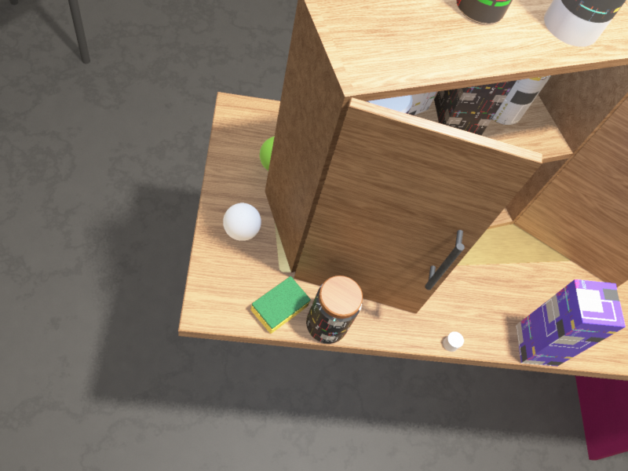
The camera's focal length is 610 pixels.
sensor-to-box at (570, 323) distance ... 93.4 cm
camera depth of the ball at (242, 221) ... 104.8 cm
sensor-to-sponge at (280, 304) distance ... 102.2 cm
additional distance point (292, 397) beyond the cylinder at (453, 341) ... 65.2 cm
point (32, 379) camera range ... 160.9 cm
